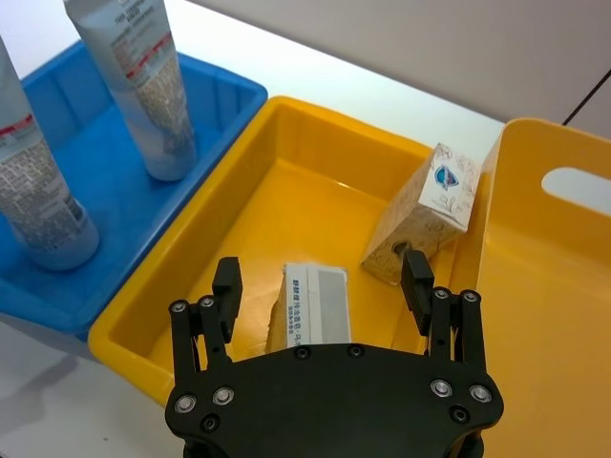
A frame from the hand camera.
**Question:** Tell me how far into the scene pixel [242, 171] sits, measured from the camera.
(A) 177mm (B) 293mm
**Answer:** B

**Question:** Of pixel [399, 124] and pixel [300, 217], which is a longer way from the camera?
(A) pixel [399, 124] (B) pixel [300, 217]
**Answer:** A

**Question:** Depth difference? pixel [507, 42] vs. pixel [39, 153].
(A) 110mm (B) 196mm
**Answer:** B

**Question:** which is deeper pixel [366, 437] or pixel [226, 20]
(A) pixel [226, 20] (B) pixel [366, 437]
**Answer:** A

